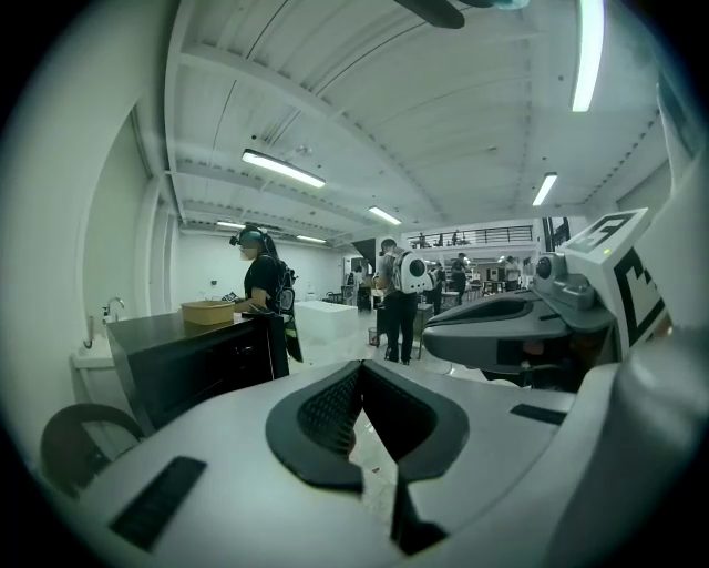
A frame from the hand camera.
Of point (x=493, y=184) and point (x=465, y=151), the one in front from the camera's view is point (x=465, y=151).
From where the picture was taken, point (x=214, y=186) is about 2.2 metres away.
The distance from the camera to point (x=404, y=183) is 2.3 metres.
A straight line from point (x=232, y=191) to point (x=465, y=151) would be 3.9 metres long.
The range from the camera to point (x=335, y=210) is 3.6 metres.
Measured from the camera, point (x=371, y=336) is 2.8 metres away.
A string stretched from point (x=371, y=336) to point (x=404, y=183) would measure 2.5 metres.
